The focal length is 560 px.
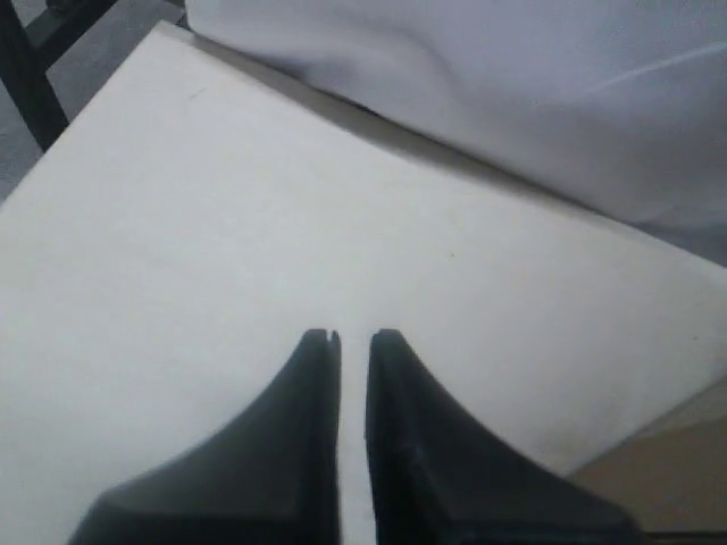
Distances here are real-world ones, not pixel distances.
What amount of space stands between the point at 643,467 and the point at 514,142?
0.158 m

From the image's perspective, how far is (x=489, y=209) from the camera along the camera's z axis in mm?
299

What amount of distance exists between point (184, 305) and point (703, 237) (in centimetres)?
26.8

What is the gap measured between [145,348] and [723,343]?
0.915ft

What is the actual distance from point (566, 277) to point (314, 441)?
0.243 meters

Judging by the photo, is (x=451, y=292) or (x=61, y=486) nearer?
(x=61, y=486)

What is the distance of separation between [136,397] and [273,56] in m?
0.179

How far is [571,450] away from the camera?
0.247m

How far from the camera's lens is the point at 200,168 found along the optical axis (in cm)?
27.4

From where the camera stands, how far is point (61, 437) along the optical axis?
8.23 inches

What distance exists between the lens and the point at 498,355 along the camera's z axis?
26.0cm

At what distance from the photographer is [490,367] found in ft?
0.844

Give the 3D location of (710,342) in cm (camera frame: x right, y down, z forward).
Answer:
(17.7, 4.8, 28.7)

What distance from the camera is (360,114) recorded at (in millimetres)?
309

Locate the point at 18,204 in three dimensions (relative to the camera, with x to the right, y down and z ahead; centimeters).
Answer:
(-15.0, -1.9, 24.8)

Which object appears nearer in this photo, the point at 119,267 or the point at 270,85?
the point at 119,267

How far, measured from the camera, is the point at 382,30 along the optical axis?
24.1 centimetres

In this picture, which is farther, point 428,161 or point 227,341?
point 428,161

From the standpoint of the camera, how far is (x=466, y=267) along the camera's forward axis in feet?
0.917

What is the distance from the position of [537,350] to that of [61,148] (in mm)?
244

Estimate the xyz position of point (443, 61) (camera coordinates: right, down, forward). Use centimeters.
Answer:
(3.5, -8.0, 24.3)
